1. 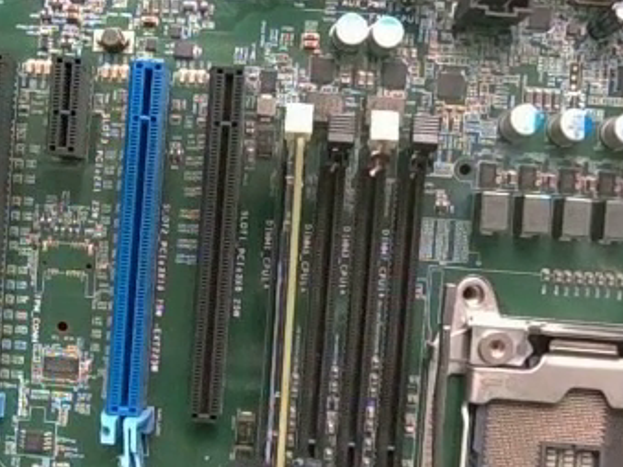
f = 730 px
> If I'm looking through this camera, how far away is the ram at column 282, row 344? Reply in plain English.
Close to 7.4 in.
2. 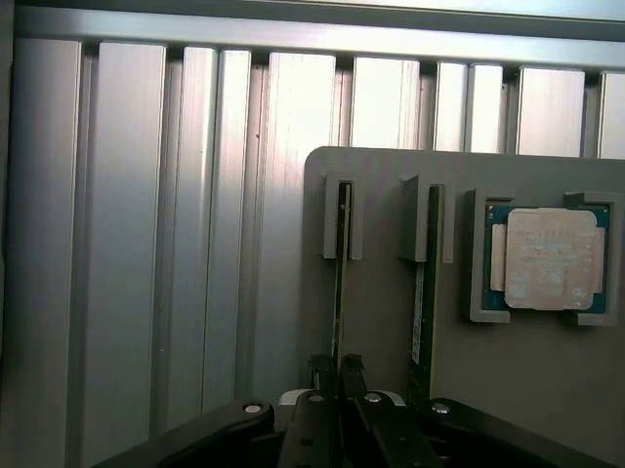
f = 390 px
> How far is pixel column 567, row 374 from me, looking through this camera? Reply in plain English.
Maybe 6.9 in.
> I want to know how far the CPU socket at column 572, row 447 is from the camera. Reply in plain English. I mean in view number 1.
Depth: 7.6 in.
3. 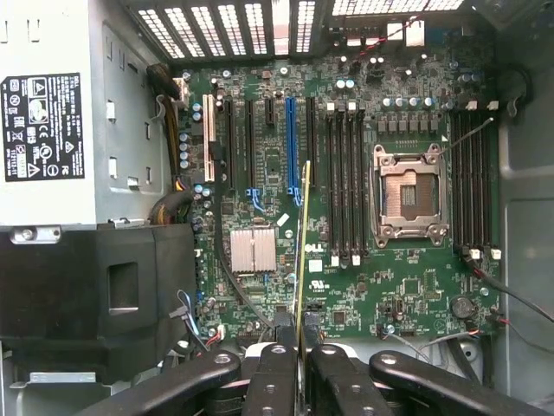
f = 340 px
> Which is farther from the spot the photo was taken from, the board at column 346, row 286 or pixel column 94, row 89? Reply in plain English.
My answer is the board at column 346, row 286.
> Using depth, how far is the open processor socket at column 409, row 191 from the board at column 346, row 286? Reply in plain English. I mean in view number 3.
About 4.5 in.
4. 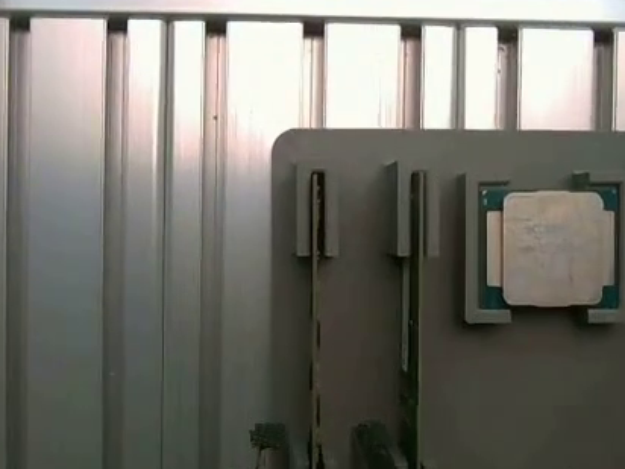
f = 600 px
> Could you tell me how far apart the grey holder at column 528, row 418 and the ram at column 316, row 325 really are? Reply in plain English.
Roughly 3.7 in.
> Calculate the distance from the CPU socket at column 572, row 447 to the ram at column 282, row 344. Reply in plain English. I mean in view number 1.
About 3.1 in, straight-line.
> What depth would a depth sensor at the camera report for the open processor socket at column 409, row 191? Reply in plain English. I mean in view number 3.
Estimated at 13.5 in.
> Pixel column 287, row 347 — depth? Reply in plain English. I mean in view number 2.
About 7.1 in.
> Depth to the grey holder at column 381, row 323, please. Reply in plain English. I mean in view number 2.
6.9 in.
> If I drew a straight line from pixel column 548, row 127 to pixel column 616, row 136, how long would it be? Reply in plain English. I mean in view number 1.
~0.6 in
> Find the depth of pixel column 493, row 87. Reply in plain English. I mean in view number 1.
Close to 7.7 in.
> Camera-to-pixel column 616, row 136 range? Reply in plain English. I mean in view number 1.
It's about 7.5 in away.
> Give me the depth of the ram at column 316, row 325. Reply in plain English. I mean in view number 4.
9.1 in from the camera.
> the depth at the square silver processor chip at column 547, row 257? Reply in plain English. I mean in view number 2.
6.4 in.
